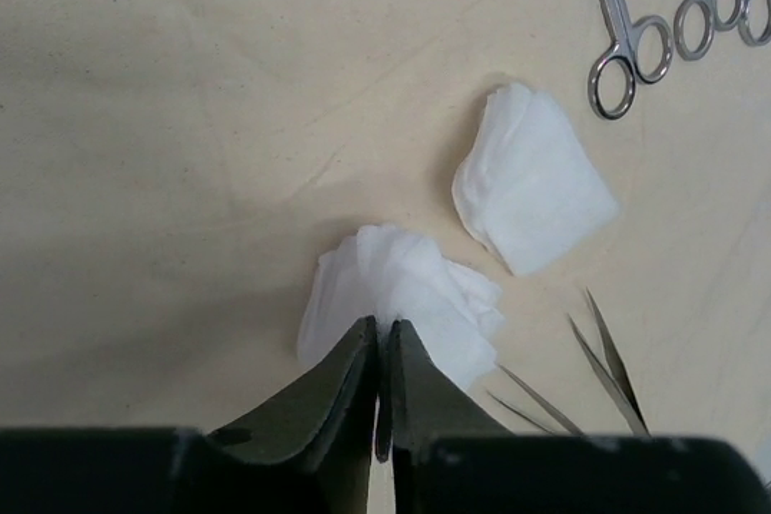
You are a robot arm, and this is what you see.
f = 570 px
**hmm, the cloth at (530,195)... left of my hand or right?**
right

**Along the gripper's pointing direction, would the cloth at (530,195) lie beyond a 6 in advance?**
no

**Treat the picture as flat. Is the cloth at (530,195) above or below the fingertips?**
above

